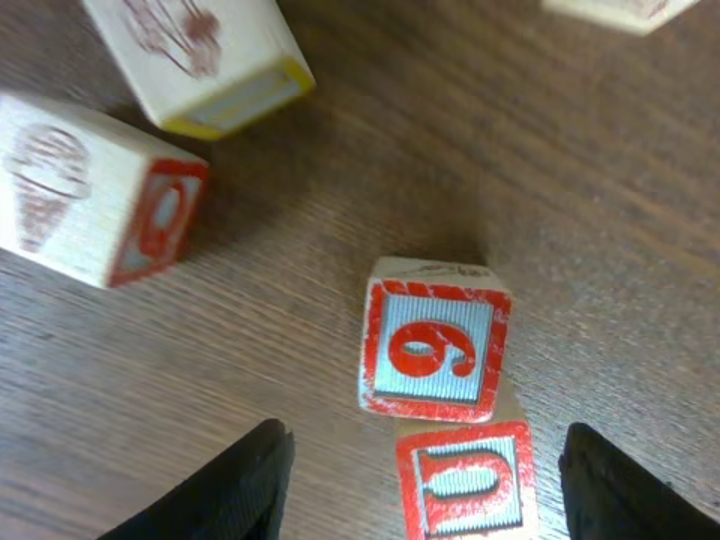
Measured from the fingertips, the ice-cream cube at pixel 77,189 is 84 millimetres away.
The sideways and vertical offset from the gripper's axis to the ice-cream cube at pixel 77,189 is 68 millimetres to the left and 46 millimetres up.
